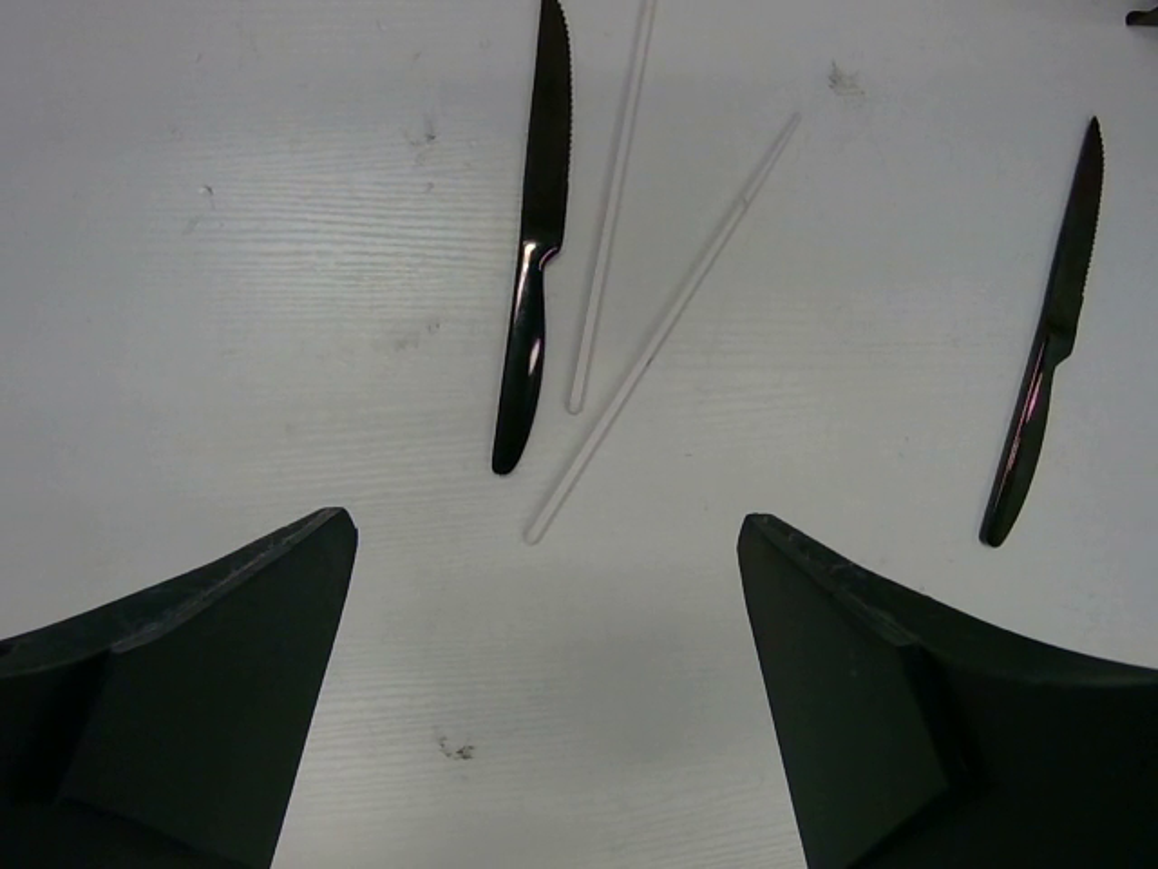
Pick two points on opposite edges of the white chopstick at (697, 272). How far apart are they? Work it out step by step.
True size ≈ 23.3 cm
Edges: (528, 543), (797, 114)
Apparent size = √((797 - 528)² + (543 - 114)²) = 506 px
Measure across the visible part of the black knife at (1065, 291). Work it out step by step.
True size ≈ 20.2 cm
Edges: (998, 546), (1103, 150)
Apparent size = √((1103 - 998)² + (546 - 150)²) = 410 px
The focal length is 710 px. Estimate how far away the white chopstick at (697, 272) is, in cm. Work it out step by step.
Depth = focal length · true size / apparent size = 710 · 23.3 / 506 = 32.7 cm
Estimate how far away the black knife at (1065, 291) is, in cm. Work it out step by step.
Depth = focal length · true size / apparent size = 710 · 20.2 / 410 = 35.0 cm
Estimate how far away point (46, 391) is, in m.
0.287
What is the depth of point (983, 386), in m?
0.344
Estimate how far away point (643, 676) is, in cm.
32.7
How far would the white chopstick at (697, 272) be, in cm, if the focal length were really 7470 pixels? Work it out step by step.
Depth = focal length · true size / apparent size = 7470 · 23.3 / 506 = 344.0 cm
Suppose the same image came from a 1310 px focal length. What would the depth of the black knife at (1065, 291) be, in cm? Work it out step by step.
Depth = focal length · true size / apparent size = 1310 · 20.2 / 410 = 64.5 cm
